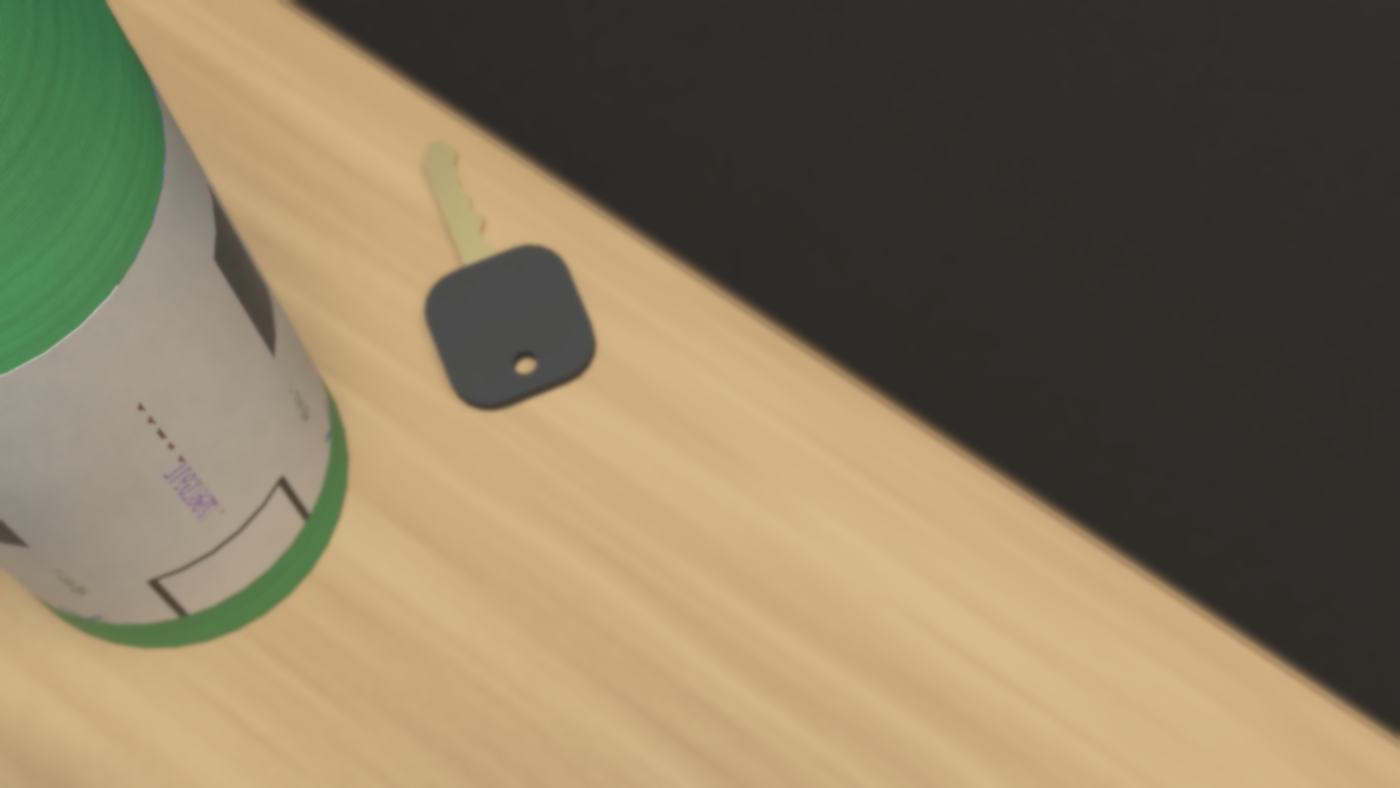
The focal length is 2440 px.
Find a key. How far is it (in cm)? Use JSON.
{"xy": [502, 308], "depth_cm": 40.9}
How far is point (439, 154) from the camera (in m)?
0.42
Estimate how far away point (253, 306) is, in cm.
34.2
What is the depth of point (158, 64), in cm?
43.5
